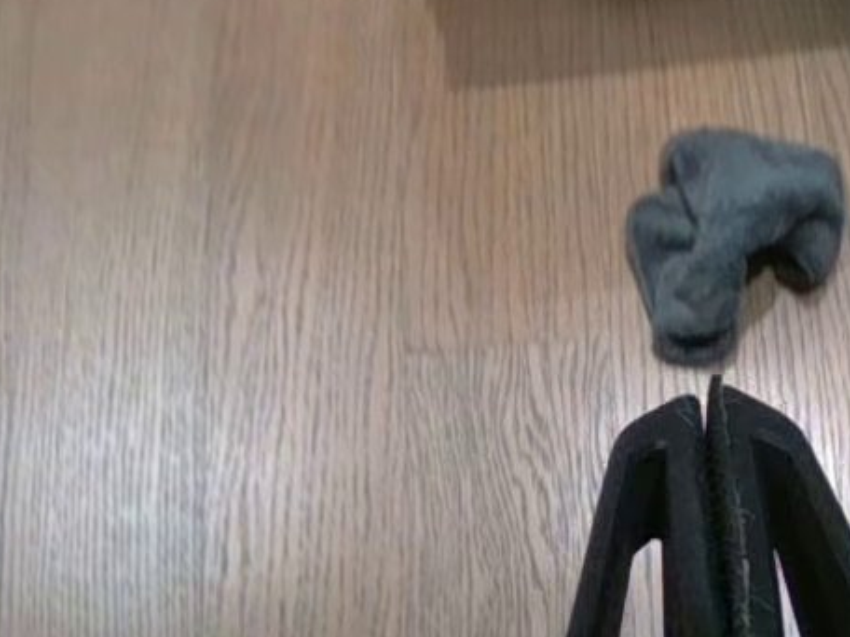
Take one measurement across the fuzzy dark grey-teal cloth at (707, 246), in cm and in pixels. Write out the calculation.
Real size ≈ 12.8 cm
Opposite edges: (627, 246), (839, 246)
Apparent size = 839 − 627 = 212 px
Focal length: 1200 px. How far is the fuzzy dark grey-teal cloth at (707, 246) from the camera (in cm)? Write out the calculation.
Depth = focal length × real size ÷ apparent size = 1200 × 12.8 ÷ 212 = 72.5 cm
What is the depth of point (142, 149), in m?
0.799
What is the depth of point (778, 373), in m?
0.702
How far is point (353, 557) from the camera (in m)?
0.710
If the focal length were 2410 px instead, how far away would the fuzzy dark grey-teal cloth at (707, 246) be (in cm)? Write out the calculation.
Depth = focal length × real size ÷ apparent size = 2410 × 12.8 ÷ 212 = 145.5 cm
